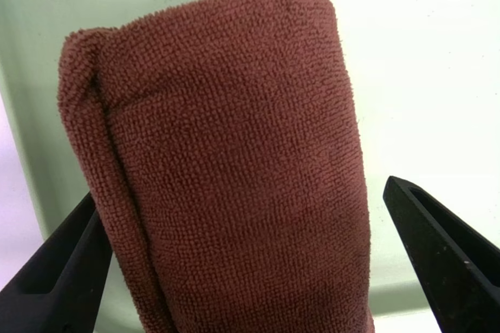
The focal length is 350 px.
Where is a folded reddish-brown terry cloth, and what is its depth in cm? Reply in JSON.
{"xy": [228, 206], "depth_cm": 8.2}
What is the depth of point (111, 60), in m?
0.077
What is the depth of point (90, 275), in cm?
9.0
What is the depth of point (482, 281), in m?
0.076
